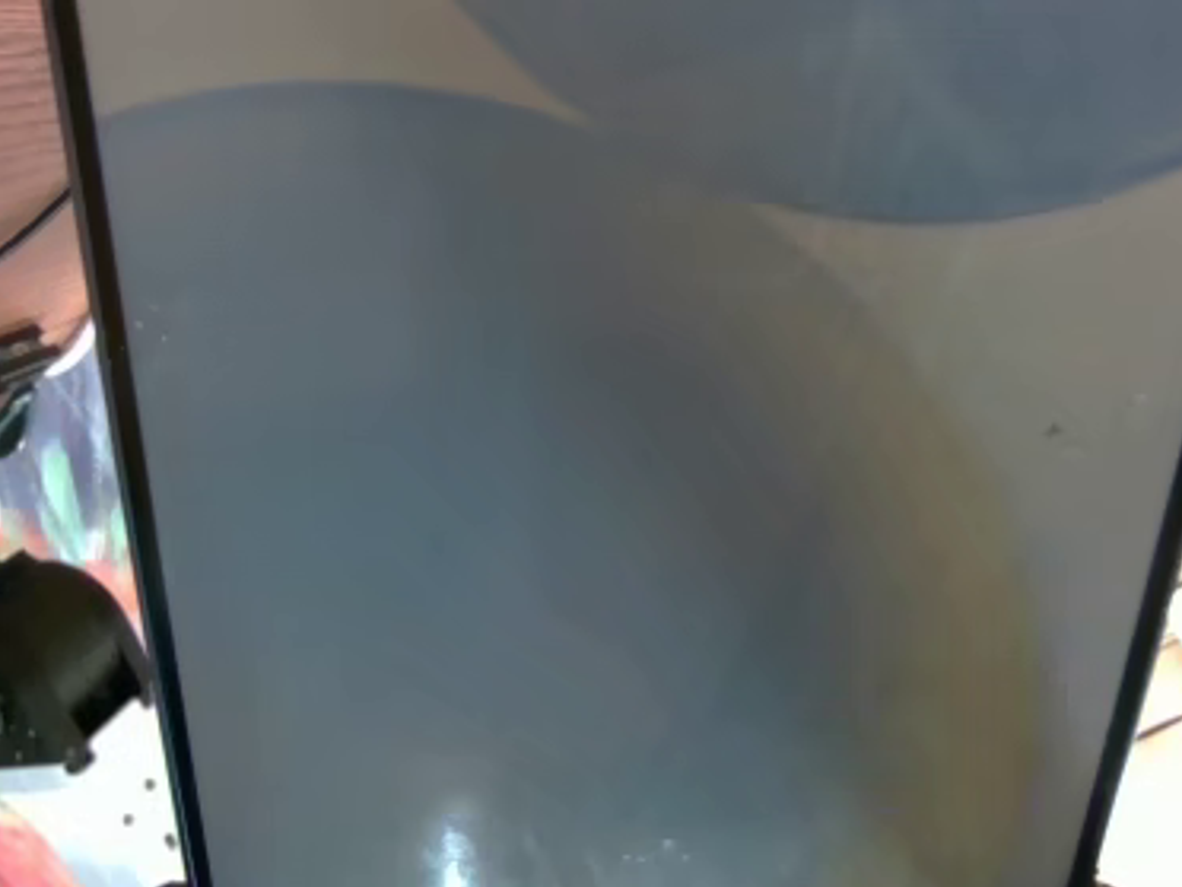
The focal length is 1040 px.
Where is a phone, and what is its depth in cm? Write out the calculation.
Position in the image: (675, 319)
Edges: (141, 572), (1174, 572)
Apparent size = 1174 - 141 = 1033 px
True size ≈ 7.8 cm
Distance from the camera = focal length · true size / apparent size = 1040 · 7.8 / 1033 = 7.9 cm
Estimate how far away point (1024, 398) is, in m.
0.073
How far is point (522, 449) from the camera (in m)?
0.075
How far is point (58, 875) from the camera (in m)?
1.308
